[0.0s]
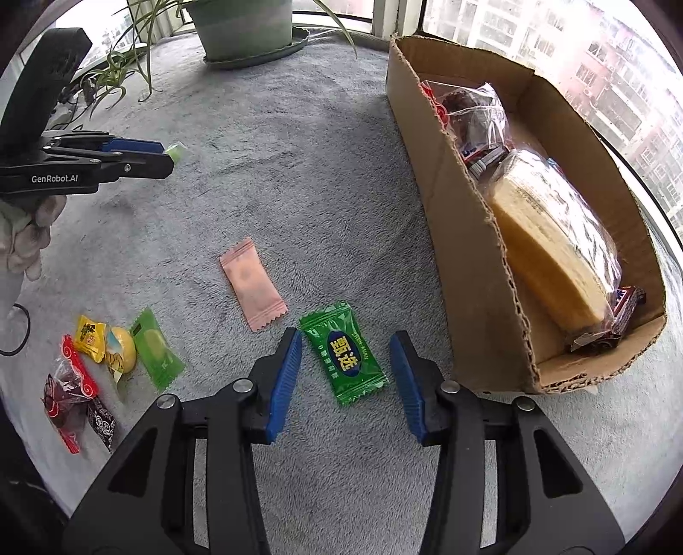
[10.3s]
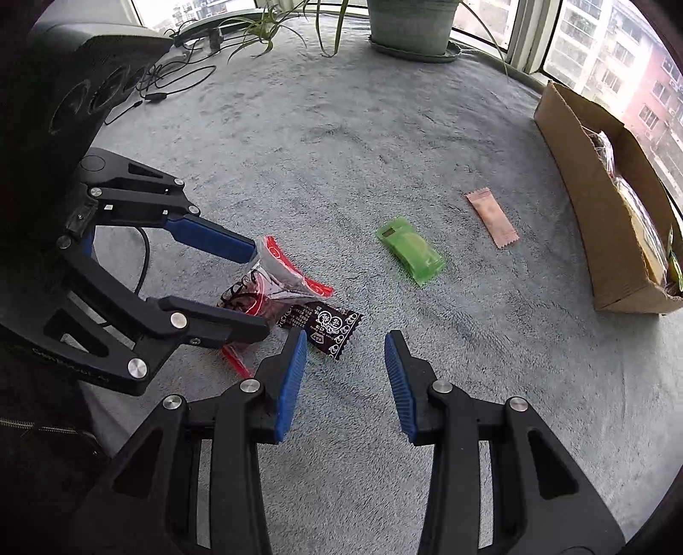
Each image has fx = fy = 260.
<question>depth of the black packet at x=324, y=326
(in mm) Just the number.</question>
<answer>141</answer>
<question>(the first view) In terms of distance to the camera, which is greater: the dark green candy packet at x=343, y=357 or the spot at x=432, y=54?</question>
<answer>spot at x=432, y=54</answer>
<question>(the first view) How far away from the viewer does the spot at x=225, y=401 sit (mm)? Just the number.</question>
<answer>63</answer>
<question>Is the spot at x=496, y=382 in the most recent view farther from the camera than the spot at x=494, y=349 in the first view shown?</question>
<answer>Yes.</answer>
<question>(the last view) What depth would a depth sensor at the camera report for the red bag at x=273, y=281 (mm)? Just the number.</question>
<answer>142</answer>
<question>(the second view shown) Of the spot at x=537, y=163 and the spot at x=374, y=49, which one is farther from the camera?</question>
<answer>spot at x=374, y=49</answer>
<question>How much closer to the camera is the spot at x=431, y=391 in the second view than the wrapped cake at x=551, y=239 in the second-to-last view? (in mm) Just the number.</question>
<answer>28</answer>
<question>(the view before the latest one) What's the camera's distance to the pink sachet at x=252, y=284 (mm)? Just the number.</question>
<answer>132</answer>
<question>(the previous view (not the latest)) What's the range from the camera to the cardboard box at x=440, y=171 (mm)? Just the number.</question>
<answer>110</answer>
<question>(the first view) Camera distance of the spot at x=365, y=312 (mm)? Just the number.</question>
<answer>129</answer>
